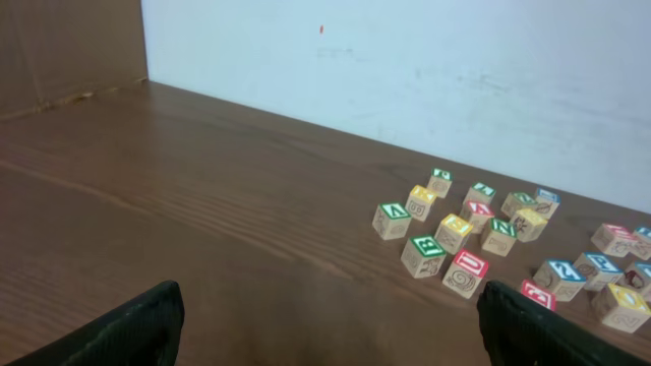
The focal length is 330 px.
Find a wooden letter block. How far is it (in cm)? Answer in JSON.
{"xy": [469, 267], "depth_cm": 32.0}
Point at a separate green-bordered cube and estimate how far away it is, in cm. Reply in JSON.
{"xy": [392, 219], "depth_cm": 36.6}
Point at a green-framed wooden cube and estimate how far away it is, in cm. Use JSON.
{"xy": [439, 184], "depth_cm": 47.4}
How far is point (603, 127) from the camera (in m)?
0.519
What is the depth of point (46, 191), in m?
0.352
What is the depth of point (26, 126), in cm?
45.4
